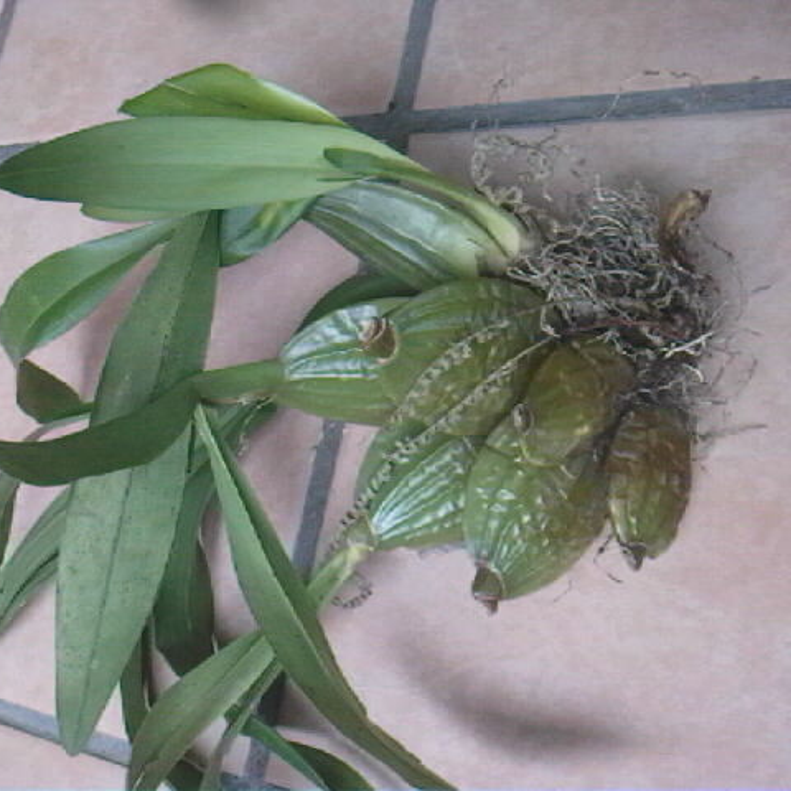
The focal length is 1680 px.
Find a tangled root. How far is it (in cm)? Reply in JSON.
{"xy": [631, 285], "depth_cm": 63.0}
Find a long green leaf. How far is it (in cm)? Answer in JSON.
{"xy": [131, 496], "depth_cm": 64.3}
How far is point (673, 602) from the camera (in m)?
0.648
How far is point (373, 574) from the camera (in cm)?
71.0
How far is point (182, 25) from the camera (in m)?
0.867
